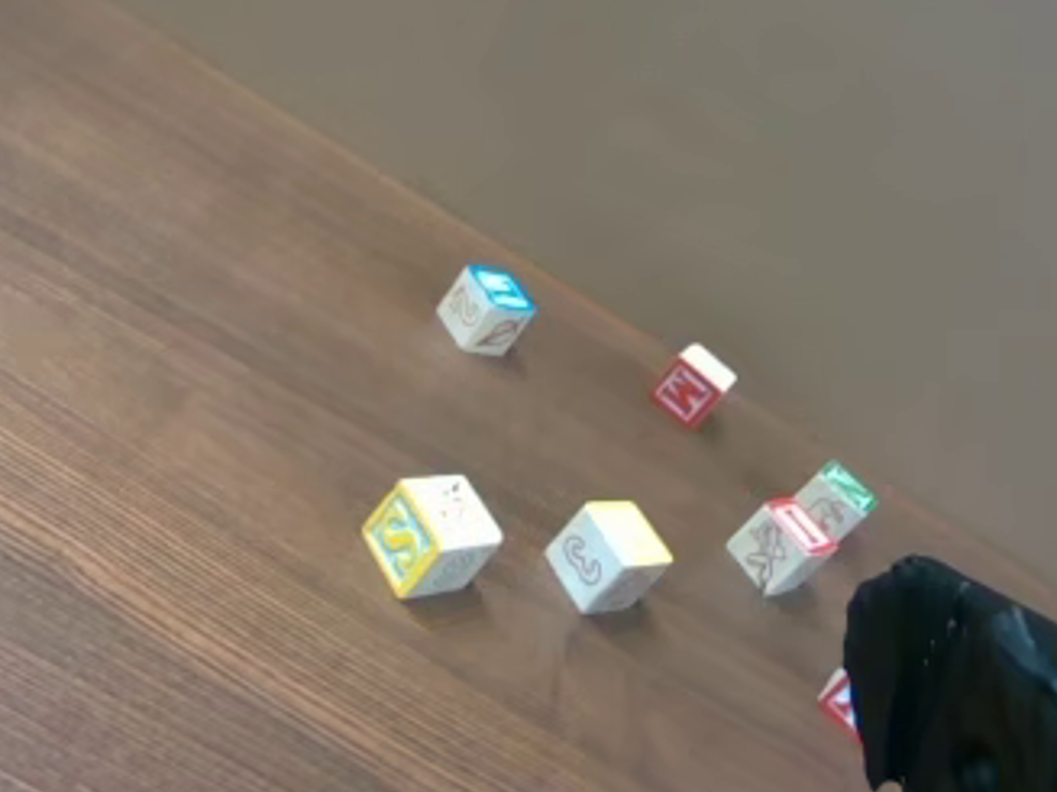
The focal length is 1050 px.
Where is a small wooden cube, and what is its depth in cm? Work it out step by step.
Pixel: (431, 531)
Endpoints: (401, 481), (460, 585)
Size in the image = √((460 − 401)² + (585 − 481)²) = 120 px
Physical size ≈ 4.1 cm
Distance from the camera = focal length × physical size ÷ size in the image = 1050 × 4.1 ÷ 120 = 35.9 cm
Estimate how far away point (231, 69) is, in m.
0.630
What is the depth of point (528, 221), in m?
0.626
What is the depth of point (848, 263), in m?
0.594
